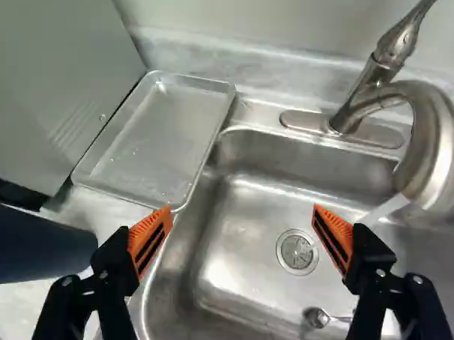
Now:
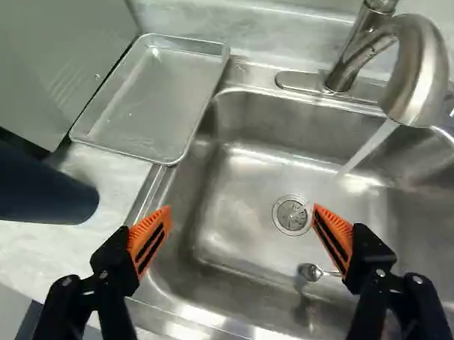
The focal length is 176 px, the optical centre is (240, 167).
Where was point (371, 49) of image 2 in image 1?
[379, 104]
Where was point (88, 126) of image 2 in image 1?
[91, 165]
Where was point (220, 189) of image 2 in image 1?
[223, 223]
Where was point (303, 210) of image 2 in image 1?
[310, 250]
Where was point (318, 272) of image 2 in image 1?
[324, 317]
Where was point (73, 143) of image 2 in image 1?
[73, 187]
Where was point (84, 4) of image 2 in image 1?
[92, 49]
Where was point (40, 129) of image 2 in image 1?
[42, 174]
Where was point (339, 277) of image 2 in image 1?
[348, 322]
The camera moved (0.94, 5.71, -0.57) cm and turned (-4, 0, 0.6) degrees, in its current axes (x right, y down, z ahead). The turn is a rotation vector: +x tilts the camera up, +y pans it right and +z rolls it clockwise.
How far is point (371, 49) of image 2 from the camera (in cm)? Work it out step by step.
In image 1: (379, 104)
Lens distortion: small
Corrected for the turn = (379, 104) rotated by (4, 0, -0.6) degrees = (382, 88)
Disparity in y = 88 − 49 = 39 px
Pixels from centre = 88 − 167 = -79 px
Depth = (focal length × move down − pixels from centre × move ahead) / disparity = (176 × 5.71 − (-79) × (-0.57)) / 39 = (1004.96 − 45.03) / 39 = 959.93 / 39 = 24.6 cm
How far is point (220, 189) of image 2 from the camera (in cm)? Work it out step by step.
In image 1: (223, 223)
Lens distortion: small
Corrected for the turn = (223, 223) rotated by (4, 0, -0.6) degrees = (224, 210)
Disparity in y = 210 − 189 = 21 px
Pixels from centre = 210 − 167 = 43 px
Depth = (focal length × move down − pixels from centre × move ahead) / disparity = (176 × 5.71 − 43 × (-0.57)) / 21 = (1004.96 − (-24.51)) / 21 = 1029.47 / 21 = 49.0 cm
